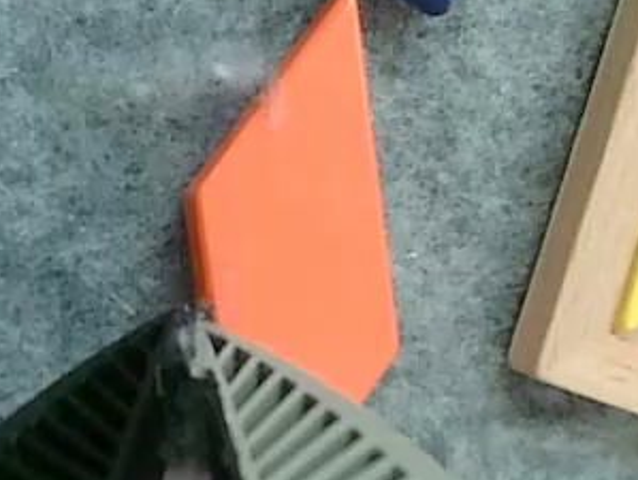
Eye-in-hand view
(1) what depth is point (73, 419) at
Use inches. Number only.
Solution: 4.1
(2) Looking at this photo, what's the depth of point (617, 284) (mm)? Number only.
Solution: 138
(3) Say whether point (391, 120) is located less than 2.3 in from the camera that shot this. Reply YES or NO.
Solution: NO.
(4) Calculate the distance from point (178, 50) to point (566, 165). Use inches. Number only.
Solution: 2.3
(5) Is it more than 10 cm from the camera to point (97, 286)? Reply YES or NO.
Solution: YES.
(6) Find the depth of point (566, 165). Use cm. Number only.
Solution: 14.4
